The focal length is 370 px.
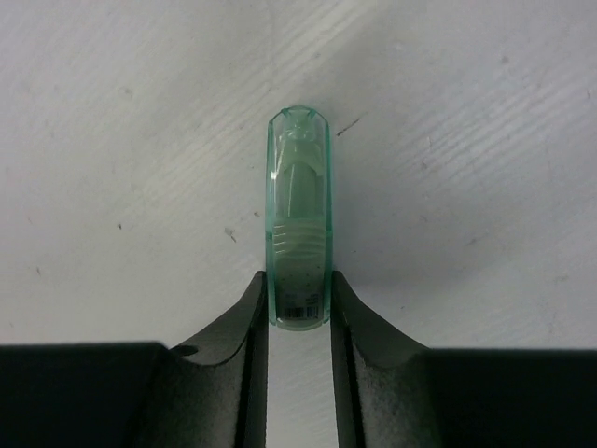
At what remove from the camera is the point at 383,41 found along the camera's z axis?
4.50 inches

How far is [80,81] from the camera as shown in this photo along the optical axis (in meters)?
0.133

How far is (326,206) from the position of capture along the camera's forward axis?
0.131m

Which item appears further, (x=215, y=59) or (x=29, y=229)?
(x=29, y=229)

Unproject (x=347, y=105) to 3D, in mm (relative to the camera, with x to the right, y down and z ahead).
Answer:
(14, -42, 123)

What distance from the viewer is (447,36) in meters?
0.111

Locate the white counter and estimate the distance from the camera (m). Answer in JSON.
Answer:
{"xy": [485, 139], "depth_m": 0.121}

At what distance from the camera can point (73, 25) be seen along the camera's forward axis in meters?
0.126

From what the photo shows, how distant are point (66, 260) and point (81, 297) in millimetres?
19

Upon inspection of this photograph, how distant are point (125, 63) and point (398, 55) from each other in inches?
3.71

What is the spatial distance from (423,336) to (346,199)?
0.068 m

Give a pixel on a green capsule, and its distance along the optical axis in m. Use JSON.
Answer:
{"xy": [298, 205], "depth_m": 0.126}

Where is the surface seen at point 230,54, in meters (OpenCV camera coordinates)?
(-0.025, -0.059, 0.122)

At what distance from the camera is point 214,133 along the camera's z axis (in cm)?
13.4

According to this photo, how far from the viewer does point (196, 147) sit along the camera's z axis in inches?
5.38

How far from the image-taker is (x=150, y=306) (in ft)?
0.555

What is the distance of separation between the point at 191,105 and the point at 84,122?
1.77 inches

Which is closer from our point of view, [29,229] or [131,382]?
[131,382]

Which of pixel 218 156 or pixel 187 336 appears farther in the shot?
pixel 187 336
